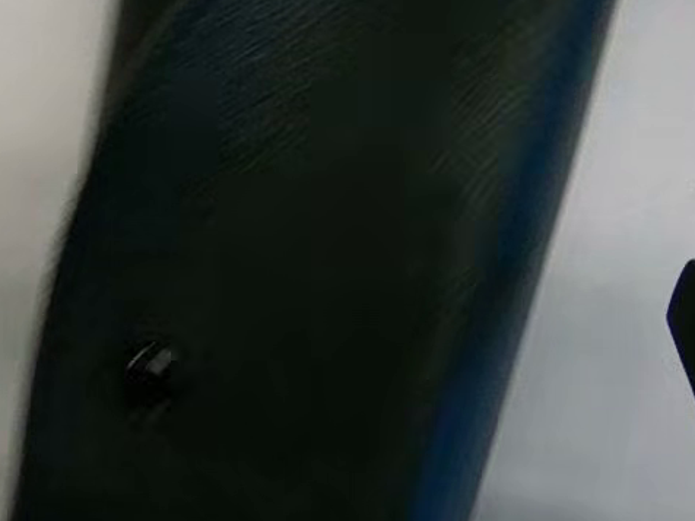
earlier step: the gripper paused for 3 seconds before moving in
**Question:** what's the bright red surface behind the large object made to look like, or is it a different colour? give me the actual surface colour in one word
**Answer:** grey

**Question:** i need the depth for the spot at pixel x=57, y=492
Reply in plain English.
**Answer:** 14.7 centimetres.

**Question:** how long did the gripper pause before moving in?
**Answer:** it paused for 3 seconds.

**Question:** Quick one: the point at x=291, y=311 or the spot at pixel x=618, y=21, which is farther out from the camera? Reply in plain English.
**Answer:** It's the spot at pixel x=618, y=21.

**Question:** How long would a straight line from the point at x=291, y=311 to the spot at pixel x=548, y=53 be? Reply in plain English.
**Answer:** 5.4 centimetres

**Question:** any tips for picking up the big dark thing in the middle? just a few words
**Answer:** grip gently across its sides

**Question:** Please estimate how far the spot at pixel x=351, y=362 lies from the spot at pixel x=57, y=492. Reply in plain English.
**Answer:** roughly 5.3 centimetres

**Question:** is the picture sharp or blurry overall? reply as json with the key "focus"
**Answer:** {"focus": "blurry"}

